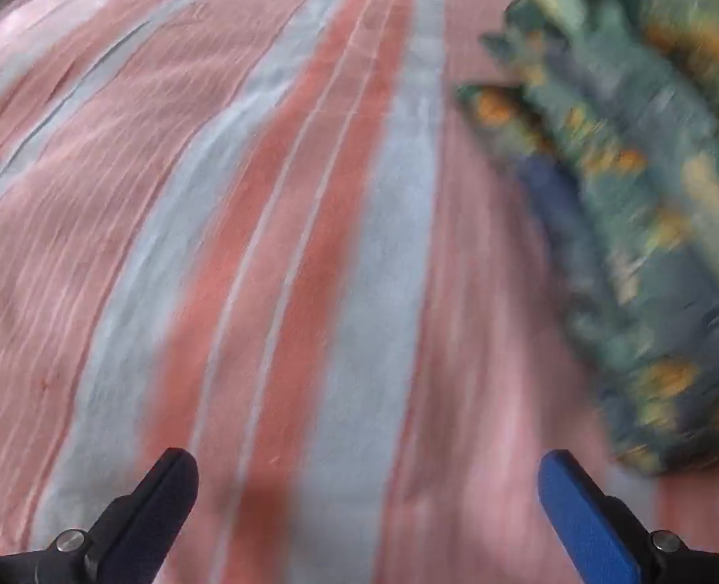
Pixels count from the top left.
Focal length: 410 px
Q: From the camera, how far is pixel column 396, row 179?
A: 17.7 cm.
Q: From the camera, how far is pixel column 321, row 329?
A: 14.2 cm.
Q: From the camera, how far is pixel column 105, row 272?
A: 15.2 cm.
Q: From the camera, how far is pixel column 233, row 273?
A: 15.3 cm.
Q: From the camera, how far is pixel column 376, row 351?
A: 13.9 cm.
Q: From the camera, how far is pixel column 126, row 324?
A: 14.1 cm.
